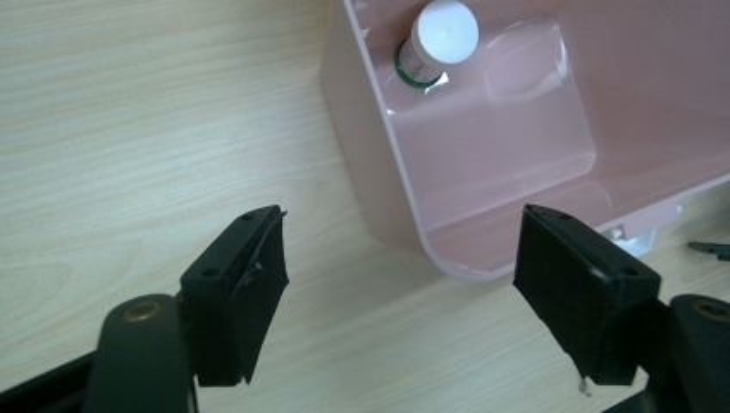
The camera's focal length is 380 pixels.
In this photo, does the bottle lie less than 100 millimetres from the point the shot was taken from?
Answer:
Nope
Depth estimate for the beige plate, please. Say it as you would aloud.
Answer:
Not visible
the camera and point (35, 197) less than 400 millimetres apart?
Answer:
Yep
